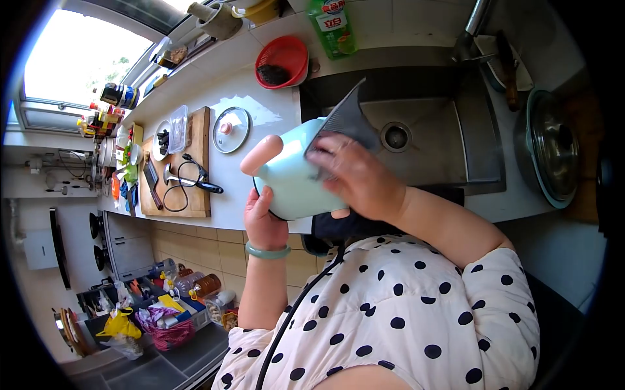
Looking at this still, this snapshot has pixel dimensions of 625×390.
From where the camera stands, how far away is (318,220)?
497 mm

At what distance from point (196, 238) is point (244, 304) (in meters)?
1.789

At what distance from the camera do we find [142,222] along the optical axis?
1922 mm

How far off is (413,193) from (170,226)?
2.337 meters

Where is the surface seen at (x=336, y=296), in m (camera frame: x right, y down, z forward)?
(0.044, 0.162, 0.263)

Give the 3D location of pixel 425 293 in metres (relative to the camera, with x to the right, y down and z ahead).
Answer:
(0.143, 0.128, 0.185)

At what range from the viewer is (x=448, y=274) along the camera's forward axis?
0.196 metres

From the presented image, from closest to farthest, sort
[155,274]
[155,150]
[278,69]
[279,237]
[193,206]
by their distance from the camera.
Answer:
1. [279,237]
2. [278,69]
3. [193,206]
4. [155,150]
5. [155,274]

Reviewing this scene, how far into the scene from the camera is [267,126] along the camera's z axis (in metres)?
0.562

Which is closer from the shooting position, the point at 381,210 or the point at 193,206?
the point at 381,210

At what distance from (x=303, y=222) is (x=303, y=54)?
44.4 centimetres

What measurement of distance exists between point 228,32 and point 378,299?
2.368 ft

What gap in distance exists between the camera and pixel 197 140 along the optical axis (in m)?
0.626

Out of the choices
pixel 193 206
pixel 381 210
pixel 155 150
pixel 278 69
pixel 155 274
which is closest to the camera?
pixel 381 210

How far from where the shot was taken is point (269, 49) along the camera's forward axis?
1.653 feet

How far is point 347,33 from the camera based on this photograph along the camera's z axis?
37.8 centimetres

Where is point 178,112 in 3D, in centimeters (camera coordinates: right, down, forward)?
(-48.6, -28.4, 60.6)

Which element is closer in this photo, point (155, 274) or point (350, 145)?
point (350, 145)

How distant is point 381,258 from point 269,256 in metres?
0.183

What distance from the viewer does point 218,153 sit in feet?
2.062

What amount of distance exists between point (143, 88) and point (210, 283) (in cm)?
161.4

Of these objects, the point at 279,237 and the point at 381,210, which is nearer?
the point at 381,210

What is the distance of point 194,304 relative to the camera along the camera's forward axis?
1433mm
